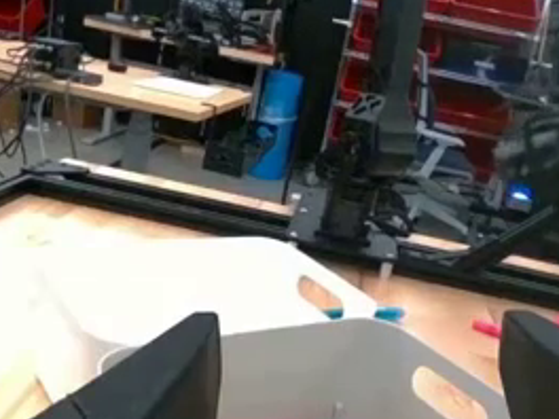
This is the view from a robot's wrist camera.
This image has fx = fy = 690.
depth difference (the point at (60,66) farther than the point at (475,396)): 170 centimetres
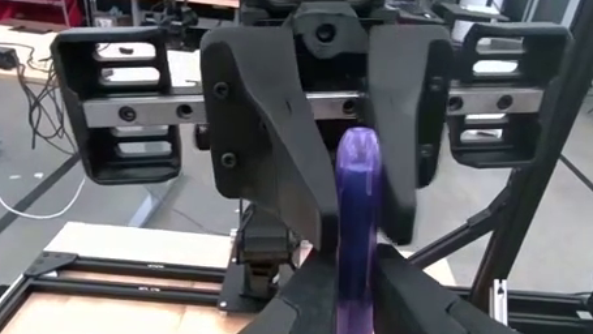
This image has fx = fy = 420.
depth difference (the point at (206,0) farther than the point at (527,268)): 144 centimetres
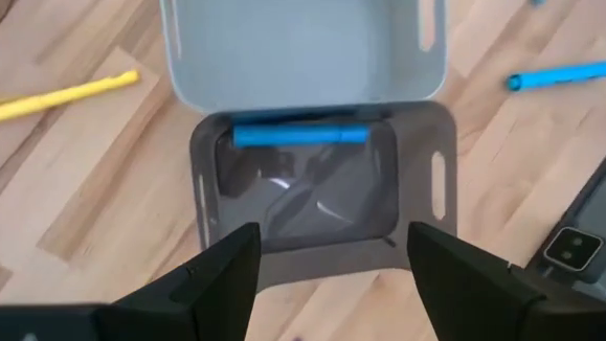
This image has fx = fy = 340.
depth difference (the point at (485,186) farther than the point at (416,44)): 8 centimetres
